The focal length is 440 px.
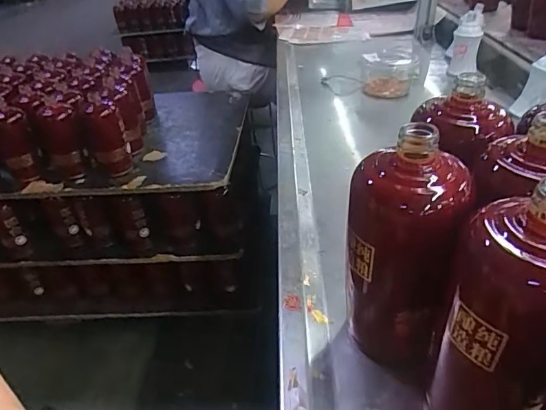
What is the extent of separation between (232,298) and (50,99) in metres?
0.659

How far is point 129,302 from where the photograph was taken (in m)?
1.247

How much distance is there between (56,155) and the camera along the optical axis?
100.7cm

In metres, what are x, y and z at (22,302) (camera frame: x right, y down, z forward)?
(-0.704, 0.273, 1.232)

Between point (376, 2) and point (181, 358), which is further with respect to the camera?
point (376, 2)

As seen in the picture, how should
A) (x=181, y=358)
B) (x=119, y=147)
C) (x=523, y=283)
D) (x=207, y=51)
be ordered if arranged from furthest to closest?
(x=207, y=51), (x=181, y=358), (x=119, y=147), (x=523, y=283)

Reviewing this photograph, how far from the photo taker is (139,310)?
1.246 m

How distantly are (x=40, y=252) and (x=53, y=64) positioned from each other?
0.530 meters

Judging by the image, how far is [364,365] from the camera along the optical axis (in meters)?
0.360

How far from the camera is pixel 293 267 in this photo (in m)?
0.454

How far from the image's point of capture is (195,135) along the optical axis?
1194 mm

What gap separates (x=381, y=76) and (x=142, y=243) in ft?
2.285

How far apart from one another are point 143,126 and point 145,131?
0.065 ft

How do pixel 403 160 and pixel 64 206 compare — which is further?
pixel 64 206

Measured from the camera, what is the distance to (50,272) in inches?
48.75

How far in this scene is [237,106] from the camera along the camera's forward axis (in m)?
1.317

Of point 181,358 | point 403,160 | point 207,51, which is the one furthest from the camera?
point 207,51

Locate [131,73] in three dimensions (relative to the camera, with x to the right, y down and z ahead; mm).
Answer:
(-383, -355, 1189)

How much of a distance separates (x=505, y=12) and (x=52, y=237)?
1499 millimetres

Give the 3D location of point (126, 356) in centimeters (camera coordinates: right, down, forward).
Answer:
(-41.6, 43.0, 124.3)

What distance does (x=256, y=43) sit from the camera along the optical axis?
1.430 metres

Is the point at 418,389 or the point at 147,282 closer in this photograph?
the point at 418,389

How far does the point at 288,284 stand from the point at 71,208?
0.842 m
